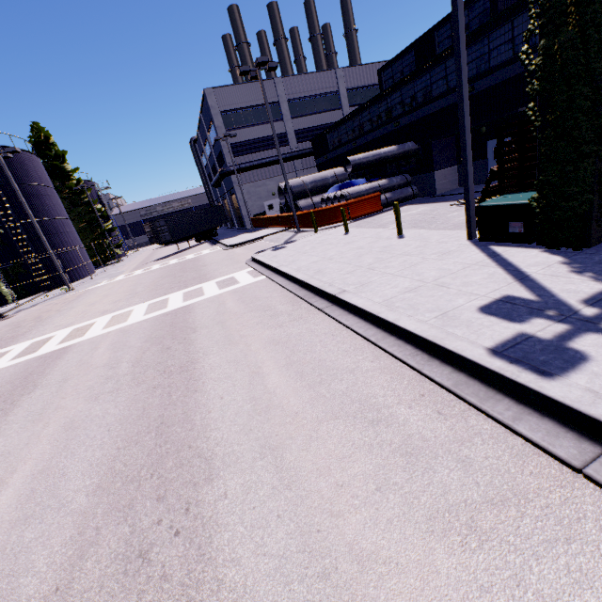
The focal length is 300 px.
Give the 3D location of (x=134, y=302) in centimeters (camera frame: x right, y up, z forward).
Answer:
(-748, -6, 1348)

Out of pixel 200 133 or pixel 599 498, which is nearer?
pixel 599 498

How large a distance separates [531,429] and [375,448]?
147 centimetres

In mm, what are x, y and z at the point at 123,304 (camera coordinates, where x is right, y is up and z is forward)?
(-8058, -150, 13680)

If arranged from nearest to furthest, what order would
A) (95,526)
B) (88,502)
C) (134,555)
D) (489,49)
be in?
(134,555), (95,526), (88,502), (489,49)

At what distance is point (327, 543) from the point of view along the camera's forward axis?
2.44 m

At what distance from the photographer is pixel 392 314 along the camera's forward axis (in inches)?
208

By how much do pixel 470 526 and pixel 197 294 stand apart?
36.2 ft

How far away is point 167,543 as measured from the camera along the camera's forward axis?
277cm

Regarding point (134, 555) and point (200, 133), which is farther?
point (200, 133)

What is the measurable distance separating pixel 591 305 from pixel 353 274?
16.0 feet

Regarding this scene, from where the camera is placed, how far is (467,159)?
7723 millimetres

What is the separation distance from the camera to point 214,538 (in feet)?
8.87

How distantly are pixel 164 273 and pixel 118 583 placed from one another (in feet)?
63.8

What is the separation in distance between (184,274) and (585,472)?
58.1 feet

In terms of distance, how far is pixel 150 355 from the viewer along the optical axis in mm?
7168

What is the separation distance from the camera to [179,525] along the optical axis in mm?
2910

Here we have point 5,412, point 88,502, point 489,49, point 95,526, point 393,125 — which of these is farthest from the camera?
point 393,125

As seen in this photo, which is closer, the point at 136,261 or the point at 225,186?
the point at 136,261

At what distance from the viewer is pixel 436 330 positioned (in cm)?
444

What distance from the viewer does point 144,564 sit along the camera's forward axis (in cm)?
264

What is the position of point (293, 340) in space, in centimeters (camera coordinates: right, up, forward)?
(-14, -79, 595)

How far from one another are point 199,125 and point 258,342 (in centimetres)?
4781
